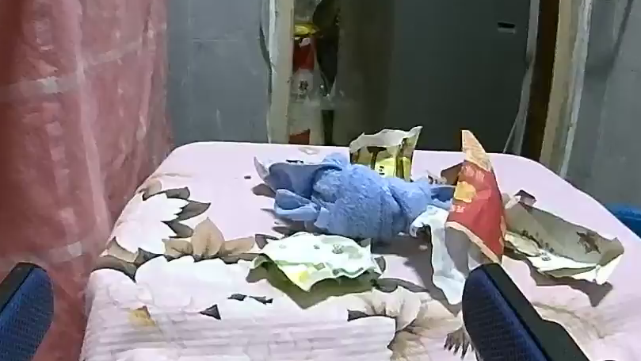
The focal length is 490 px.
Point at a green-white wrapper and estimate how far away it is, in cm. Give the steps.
Position in the image: (314, 261)
Edges: (259, 256), (381, 270)
Apparent span = √((381 − 259)² + (270 − 256)²) = 123 px
Actual span ≈ 7.7 cm
Distance from the camera = focal length × actual span ÷ apparent span = 490 × 7.7 ÷ 123 = 30.7 cm
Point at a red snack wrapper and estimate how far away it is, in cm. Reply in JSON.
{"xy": [478, 209], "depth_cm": 29.2}
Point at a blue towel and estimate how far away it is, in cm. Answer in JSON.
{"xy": [346, 201], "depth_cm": 32.8}
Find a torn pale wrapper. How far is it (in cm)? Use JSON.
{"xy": [564, 241], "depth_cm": 29.0}
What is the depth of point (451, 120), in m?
1.407
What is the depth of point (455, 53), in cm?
135.4
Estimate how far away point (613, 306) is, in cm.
24.5
